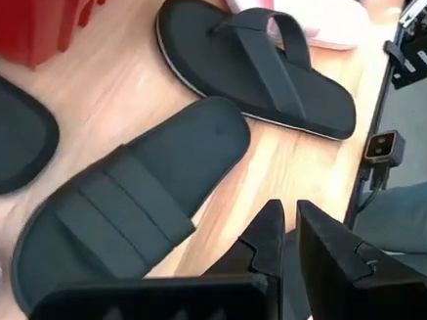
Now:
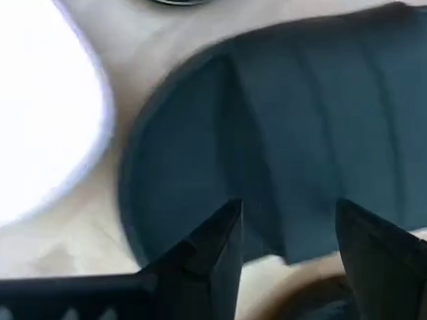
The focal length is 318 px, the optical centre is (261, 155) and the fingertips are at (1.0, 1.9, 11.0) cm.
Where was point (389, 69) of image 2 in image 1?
[127, 185]
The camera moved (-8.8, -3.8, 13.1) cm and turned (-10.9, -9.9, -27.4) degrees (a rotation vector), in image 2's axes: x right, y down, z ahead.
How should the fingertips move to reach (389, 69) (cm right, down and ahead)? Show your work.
Match in image 1: (127, 185)
Lens distortion: small
With the camera's turn undone = (127, 185) rotated by (10.9, 9.9, 27.4) degrees = (200, 76)
Disparity in x = 200 - 389 = -189 px
Pixels from centre = 200 - 261 = -61 px
Depth = (focal length * move right - pixels from centre * move ahead) / disparity = (318 * (-8.8) - (-61) * 13.1) / (-189) = (-2798.4 - (-799.1)) / (-189) = -1999.3 / (-189) = 10.6 cm
Right of the camera = (x - centre x) * depth / focal length = (389 - 261) * 10.6 / 318 = 4.3 cm
Down from the camera = (y - centre y) * depth / focal length = (69 - 155) * 10.6 / 318 = -2.9 cm
Offset = (right, down, depth) - fingertips = (4.3, -2.9, 10.6) - (1.0, 1.9, 11.0) = (3.3, -4.8, -0.4) cm
Between the fingers? no
